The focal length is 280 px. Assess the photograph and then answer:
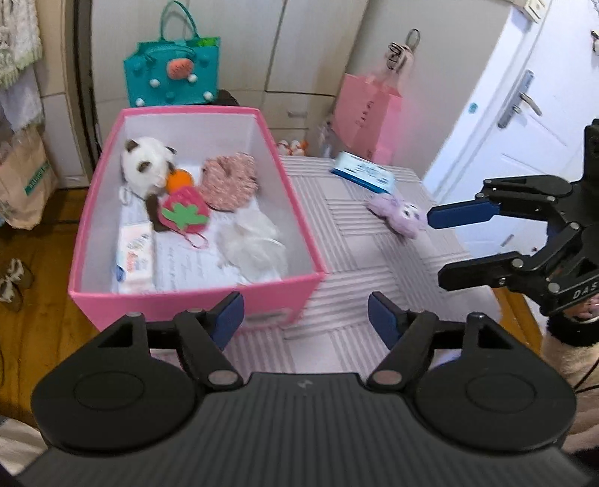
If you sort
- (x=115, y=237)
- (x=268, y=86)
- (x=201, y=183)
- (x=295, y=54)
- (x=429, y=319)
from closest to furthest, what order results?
1. (x=429, y=319)
2. (x=115, y=237)
3. (x=201, y=183)
4. (x=295, y=54)
5. (x=268, y=86)

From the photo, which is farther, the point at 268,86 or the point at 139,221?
the point at 268,86

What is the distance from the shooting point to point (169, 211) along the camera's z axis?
1.007 feet

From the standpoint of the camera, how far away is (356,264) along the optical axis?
0.39m

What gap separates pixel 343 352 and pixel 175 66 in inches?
32.43

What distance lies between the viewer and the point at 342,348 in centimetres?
29.8

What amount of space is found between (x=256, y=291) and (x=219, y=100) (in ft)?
2.89

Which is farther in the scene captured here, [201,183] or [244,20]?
[244,20]

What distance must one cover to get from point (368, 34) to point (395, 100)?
0.45m

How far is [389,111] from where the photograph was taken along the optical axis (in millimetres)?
806

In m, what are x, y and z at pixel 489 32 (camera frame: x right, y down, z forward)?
(0.492, -0.525, 0.465)

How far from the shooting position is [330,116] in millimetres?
1228

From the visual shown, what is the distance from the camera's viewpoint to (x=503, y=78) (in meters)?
0.54

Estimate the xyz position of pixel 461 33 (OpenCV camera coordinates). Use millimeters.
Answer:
(457, -567, 552)

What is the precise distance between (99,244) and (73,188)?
135.2 centimetres

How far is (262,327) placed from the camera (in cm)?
27.9

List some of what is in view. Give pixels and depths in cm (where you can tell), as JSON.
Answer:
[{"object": "white mesh puff", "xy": [253, 244]}, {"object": "panda plush", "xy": [148, 165], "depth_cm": 31.2}, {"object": "orange ball", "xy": [179, 180], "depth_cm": 35.1}, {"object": "pink scrunchie", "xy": [230, 180], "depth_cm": 37.9}, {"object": "strawberry toy", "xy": [184, 215], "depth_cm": 31.5}, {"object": "pink box", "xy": [303, 232], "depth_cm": 26.1}]

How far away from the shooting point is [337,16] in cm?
88.5
